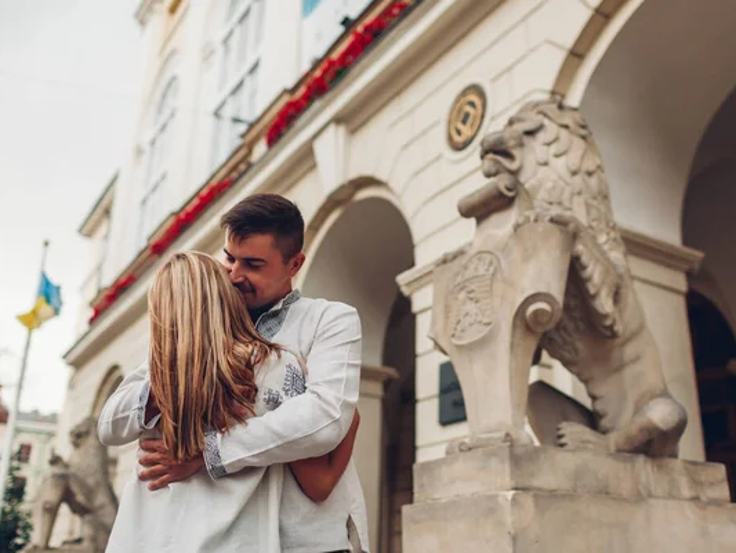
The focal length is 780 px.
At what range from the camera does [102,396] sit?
664 inches

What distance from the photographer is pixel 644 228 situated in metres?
5.51

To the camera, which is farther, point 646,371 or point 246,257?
point 646,371

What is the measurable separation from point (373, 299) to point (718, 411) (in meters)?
3.96

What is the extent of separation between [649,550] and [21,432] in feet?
152

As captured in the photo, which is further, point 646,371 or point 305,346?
point 646,371

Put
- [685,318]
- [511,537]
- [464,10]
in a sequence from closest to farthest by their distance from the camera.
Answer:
[511,537]
[685,318]
[464,10]

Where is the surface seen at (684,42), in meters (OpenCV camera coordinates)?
(2.22, -1.64, 5.48)

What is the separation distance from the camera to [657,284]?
544 cm

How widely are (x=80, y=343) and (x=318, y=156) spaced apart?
463 inches

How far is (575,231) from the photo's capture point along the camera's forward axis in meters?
3.24

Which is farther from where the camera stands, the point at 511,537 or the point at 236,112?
the point at 236,112

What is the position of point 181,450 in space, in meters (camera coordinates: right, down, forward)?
(-0.34, 0.32, 1.45)

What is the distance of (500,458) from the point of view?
9.25 ft

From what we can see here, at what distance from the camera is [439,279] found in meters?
3.47

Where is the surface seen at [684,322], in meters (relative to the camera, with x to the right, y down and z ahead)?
(2.20, 0.32, 5.44)

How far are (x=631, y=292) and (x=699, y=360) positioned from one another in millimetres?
6235

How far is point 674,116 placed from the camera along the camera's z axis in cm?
581

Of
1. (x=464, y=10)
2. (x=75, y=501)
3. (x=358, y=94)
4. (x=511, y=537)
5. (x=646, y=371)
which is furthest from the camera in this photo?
(x=75, y=501)

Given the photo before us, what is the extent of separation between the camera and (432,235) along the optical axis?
651 cm

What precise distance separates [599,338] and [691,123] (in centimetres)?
310

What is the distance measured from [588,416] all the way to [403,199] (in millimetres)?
3839

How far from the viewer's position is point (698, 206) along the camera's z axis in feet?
26.5
